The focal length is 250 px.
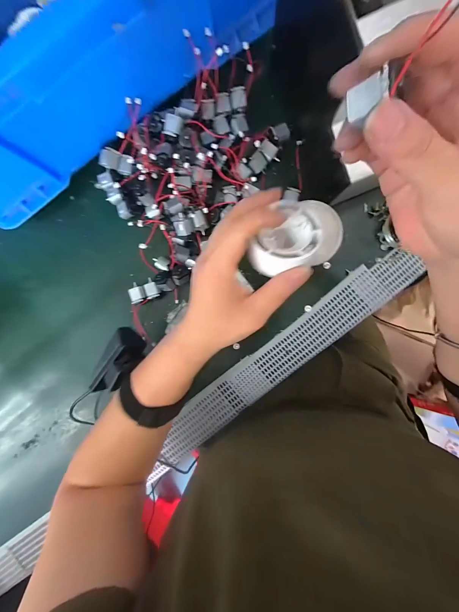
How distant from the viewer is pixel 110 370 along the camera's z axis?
0.24 metres

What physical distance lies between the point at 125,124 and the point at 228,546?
38.3 centimetres

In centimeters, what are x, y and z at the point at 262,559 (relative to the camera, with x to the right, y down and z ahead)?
(2.0, 15.2, 14.7)

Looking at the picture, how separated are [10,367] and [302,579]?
403 mm

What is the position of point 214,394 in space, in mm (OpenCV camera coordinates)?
(-19, 117, 323)

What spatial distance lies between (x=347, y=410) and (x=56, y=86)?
1.396ft

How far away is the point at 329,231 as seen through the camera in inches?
9.58

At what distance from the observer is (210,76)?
0.26 meters

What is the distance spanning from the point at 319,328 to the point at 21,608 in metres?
0.34

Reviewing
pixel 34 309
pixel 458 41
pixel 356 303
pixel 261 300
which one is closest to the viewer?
pixel 458 41

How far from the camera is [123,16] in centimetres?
17.8

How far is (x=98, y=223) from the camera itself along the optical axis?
335 millimetres

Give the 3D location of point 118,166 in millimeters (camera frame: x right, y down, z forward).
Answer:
(-131, -165, 290)

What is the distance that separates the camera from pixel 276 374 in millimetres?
317

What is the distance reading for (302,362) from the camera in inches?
12.33

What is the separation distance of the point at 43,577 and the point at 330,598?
0.678 feet

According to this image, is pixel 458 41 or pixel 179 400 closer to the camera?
pixel 458 41

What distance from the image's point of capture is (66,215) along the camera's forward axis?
0.32 meters

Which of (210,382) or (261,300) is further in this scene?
(210,382)

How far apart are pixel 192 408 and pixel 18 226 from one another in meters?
0.31

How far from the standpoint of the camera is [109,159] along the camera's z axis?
283 mm

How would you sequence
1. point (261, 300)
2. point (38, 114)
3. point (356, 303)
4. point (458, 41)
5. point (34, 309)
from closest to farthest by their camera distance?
point (458, 41) < point (261, 300) < point (38, 114) < point (356, 303) < point (34, 309)

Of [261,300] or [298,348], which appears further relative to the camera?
[298,348]
